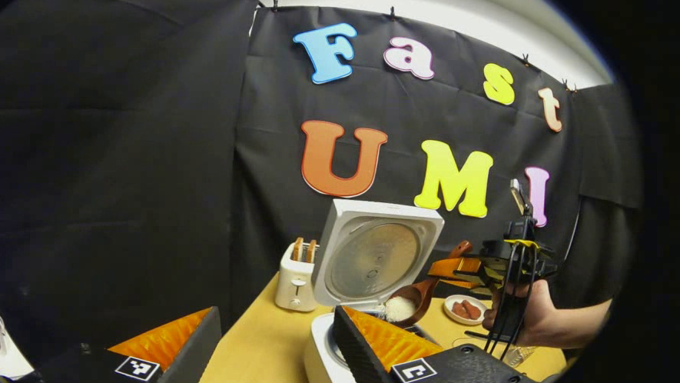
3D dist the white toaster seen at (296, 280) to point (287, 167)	17.9 inches.
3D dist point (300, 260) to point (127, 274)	19.7 inches.
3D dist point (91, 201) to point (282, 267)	20.4 inches.
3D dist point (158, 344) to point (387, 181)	33.4 inches.
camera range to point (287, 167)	33.1 inches.
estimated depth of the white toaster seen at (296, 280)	22.1 inches.
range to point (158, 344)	2.6 inches.
